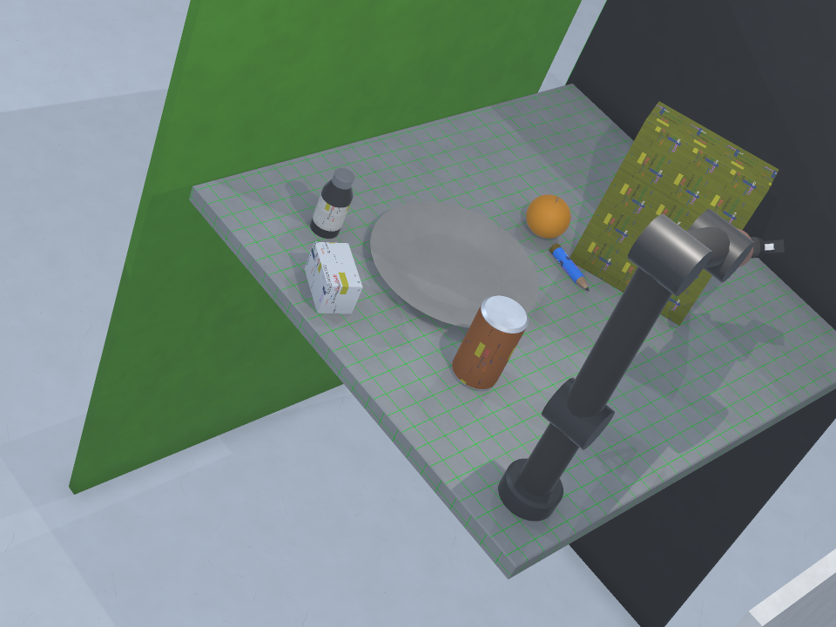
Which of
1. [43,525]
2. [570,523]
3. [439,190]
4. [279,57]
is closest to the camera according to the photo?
[570,523]

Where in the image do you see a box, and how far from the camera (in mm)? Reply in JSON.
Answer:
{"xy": [333, 278], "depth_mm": 1857}

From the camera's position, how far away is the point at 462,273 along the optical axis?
2028 mm

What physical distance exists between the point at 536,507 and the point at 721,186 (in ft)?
1.802

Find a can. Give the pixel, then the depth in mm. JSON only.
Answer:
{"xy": [489, 342], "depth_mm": 1813}

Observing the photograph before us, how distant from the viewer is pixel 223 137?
206.2cm

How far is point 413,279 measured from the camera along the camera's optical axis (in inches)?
78.08

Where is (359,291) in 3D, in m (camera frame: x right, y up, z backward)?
(-0.078, 0.030, -1.869)

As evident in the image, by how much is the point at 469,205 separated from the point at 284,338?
624 mm

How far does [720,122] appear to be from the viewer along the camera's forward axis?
227.9 cm

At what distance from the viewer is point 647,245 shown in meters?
1.429

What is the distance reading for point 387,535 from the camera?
8.899 ft

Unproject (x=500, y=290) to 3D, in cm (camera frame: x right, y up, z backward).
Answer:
(11.9, 3.3, -202.7)

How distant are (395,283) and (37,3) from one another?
196.0 centimetres

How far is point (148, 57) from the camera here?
11.504 ft

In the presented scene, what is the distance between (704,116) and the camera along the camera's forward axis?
2.299 metres

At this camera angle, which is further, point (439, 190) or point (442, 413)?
point (439, 190)

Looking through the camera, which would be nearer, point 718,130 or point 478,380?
point 478,380

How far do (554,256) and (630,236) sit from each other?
124 millimetres
